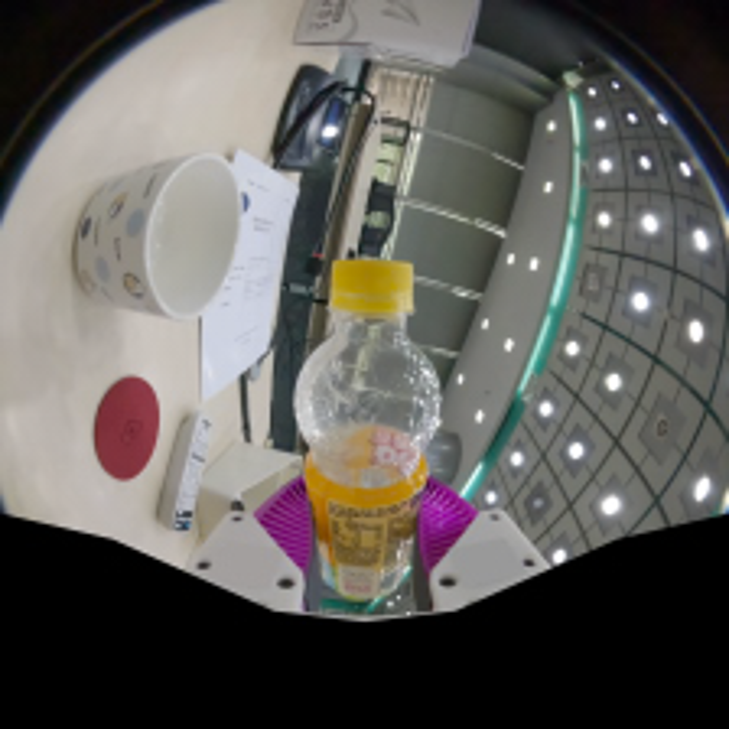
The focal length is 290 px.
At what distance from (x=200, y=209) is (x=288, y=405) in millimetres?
1957

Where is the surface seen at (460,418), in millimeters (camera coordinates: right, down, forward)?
(1784, 1015, 5042)

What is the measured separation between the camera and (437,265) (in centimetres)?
492.7

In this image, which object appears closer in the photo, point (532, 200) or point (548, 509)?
point (548, 509)

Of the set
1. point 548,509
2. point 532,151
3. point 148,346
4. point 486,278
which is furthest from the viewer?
point 486,278

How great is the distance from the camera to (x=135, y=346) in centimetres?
16.9

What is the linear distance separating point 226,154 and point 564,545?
9.729 feet

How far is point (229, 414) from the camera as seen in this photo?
404 mm

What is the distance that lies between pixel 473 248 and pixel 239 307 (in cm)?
522.0

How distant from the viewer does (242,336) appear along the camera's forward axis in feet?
1.239

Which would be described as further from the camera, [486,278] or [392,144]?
[486,278]

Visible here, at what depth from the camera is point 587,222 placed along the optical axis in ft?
6.855

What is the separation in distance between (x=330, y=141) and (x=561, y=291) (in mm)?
3535

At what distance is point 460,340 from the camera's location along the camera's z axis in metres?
5.765

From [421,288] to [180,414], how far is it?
5.347m

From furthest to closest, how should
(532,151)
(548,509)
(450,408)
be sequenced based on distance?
(450,408) → (532,151) → (548,509)

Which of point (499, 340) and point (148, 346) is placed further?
point (499, 340)

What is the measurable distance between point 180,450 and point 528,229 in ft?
15.440

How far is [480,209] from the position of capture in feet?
13.752

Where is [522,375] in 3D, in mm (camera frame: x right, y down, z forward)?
(2061, 159, 3322)

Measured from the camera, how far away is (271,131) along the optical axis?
26.4 centimetres

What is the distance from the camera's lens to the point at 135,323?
16.4 cm

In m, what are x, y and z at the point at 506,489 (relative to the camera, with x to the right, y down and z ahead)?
(1.765, 1.576, 2.984)
